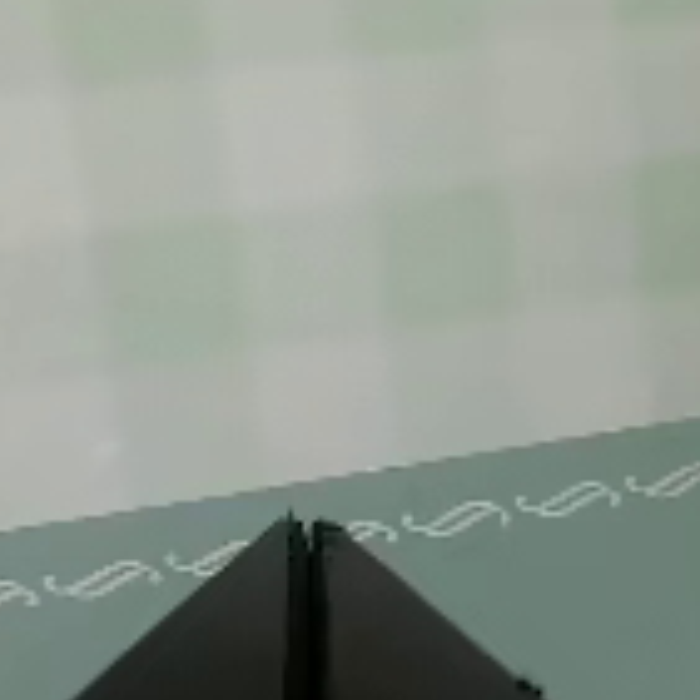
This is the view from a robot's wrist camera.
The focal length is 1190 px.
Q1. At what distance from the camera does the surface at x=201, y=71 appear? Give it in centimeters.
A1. 33.0 centimeters

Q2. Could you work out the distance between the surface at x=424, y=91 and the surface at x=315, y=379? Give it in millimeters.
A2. 88 millimeters

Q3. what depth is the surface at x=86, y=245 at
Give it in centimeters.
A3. 32.9 centimeters

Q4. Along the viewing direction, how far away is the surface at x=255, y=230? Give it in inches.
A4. 13.3 inches

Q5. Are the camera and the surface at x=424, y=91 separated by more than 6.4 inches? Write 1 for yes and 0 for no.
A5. 1

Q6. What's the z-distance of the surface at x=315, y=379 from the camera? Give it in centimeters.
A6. 34.3 centimeters

